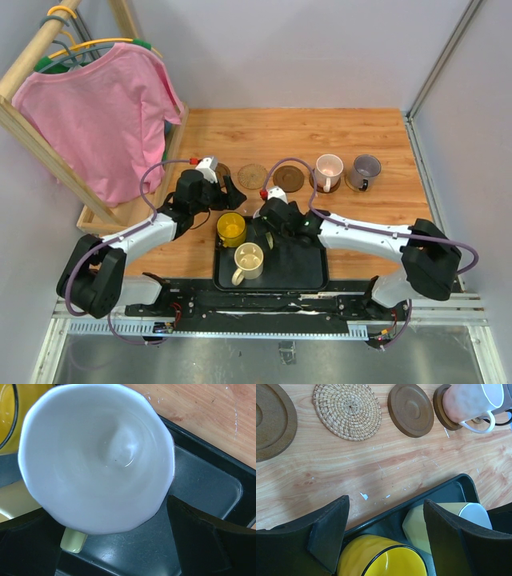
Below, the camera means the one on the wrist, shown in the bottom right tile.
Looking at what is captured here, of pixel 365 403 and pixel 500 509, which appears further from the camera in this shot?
pixel 365 403

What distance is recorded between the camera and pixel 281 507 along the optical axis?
18.4 cm

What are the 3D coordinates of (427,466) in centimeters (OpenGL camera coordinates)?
(8.2, 3.0, -31.7)

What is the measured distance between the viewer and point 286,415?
7.44 inches

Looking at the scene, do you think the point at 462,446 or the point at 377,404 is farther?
the point at 462,446

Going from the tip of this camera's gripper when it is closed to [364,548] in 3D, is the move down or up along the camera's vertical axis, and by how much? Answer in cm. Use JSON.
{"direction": "down", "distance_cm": 5.6}

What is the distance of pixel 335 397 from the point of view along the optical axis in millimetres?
227

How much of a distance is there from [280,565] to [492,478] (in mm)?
527

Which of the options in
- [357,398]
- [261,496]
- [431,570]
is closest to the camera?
[261,496]

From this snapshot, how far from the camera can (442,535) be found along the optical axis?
0.097 metres

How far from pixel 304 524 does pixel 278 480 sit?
140 millimetres

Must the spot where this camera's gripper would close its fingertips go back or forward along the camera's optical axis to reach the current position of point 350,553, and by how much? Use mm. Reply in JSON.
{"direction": "forward", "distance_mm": 34}

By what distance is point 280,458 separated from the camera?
7.42 inches

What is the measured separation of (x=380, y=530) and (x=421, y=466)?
147 millimetres

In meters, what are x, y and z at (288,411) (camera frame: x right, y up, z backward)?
(-0.121, 0.086, -0.190)

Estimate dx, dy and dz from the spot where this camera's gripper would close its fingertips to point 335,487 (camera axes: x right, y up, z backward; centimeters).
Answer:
(-7.1, 1.0, -7.0)

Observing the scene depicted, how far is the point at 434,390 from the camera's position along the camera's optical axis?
0.357 m

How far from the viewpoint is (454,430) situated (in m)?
0.380

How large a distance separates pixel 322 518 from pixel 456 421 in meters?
0.366

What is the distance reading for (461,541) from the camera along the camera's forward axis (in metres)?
0.072

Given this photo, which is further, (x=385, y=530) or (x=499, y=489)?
(x=499, y=489)

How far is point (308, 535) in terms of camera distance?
7.3 centimetres

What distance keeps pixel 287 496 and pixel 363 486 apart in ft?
0.331

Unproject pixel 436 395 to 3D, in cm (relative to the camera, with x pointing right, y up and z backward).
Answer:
(11.2, 19.1, -34.4)

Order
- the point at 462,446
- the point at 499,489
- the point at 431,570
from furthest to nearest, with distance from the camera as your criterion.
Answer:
1. the point at 499,489
2. the point at 462,446
3. the point at 431,570

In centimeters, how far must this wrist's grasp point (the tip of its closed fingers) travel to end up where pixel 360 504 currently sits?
9.6

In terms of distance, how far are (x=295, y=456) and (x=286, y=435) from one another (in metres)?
0.027
